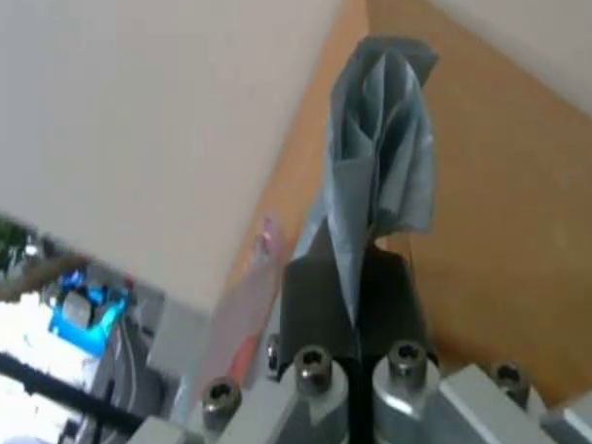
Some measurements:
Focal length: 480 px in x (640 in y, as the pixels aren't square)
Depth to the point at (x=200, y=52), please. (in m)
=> 0.475 m, roughly.
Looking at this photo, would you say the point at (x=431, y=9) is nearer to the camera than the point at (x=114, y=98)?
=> yes
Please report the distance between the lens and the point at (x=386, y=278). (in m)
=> It's roughly 0.123 m from the lens.
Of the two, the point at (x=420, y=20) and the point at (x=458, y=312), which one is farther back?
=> The point at (x=420, y=20) lies farther out.
